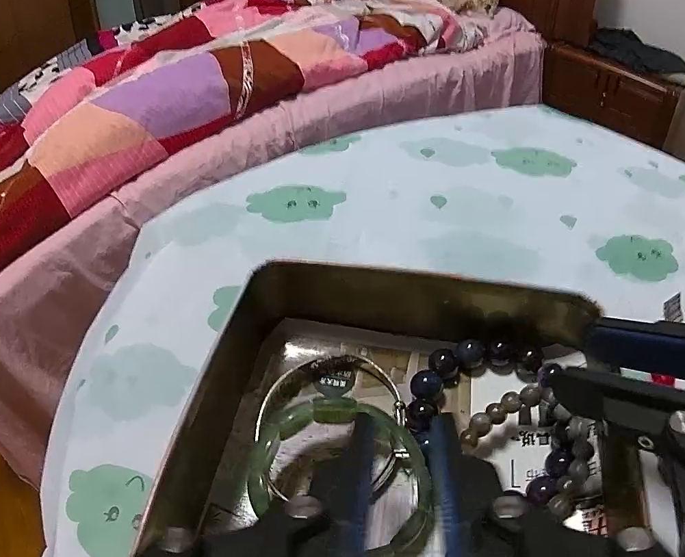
Q: Is the bed at [204, 72] more in the foreground than the table at [464, 202]?
A: no
Q: The metal tin at [232, 366] or pixel [629, 97]: which one is farther away from the camera?
A: pixel [629, 97]
Q: From where this photo was taken, how far away is pixel [439, 399]?
A: approx. 0.170 metres
Q: Compare the depth of pixel [330, 178] and pixel [400, 537]. Which is farther?
A: pixel [330, 178]
